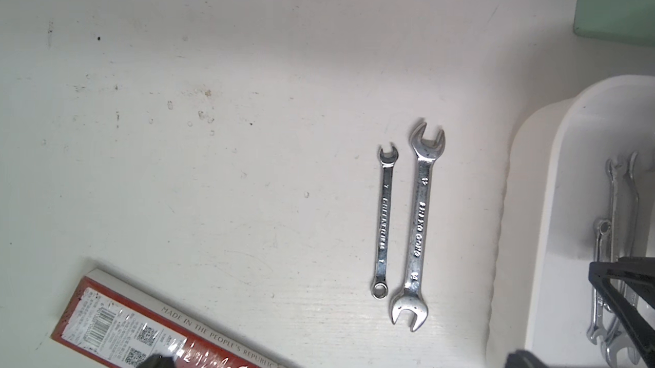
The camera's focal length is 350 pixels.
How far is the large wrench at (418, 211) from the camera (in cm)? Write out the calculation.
Real size: about 12.4 cm
Opposite edges: (409, 311), (426, 142)
Apparent size = sqrt((426 - 409)^2 + (311 - 142)^2) = 170 px
Distance from the camera = focal length * real size / apparent size = 350 * 12.4 / 170 = 25.5 cm
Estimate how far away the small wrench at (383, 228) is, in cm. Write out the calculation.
Real size: about 10.6 cm
Opposite edges: (380, 299), (388, 154)
Apparent size = sqrt((388 - 380)^2 + (299 - 154)^2) = 145 px
Distance from the camera = focal length * real size / apparent size = 350 * 10.6 / 145 = 25.6 cm
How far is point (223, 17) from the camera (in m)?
0.24
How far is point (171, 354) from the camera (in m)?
0.24
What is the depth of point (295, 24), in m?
0.25
